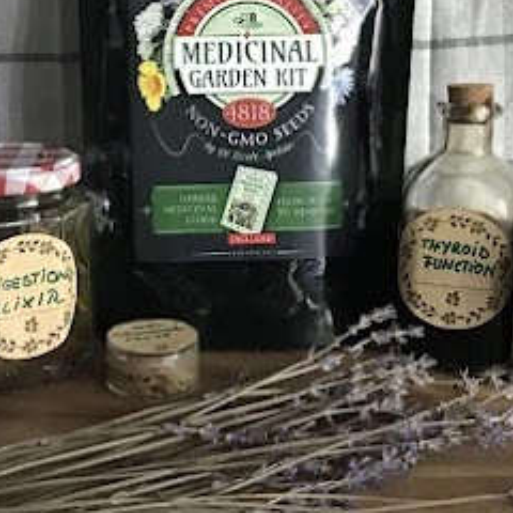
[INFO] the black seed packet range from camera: 0.98 m.
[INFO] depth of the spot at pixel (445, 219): 0.94 m.
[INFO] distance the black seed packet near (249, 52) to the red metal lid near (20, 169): 0.14 m.
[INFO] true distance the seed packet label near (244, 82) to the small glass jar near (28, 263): 0.16 m.
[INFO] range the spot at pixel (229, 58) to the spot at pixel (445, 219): 0.14 m.
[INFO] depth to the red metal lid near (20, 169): 0.93 m.
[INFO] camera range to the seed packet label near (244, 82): 0.98 m.
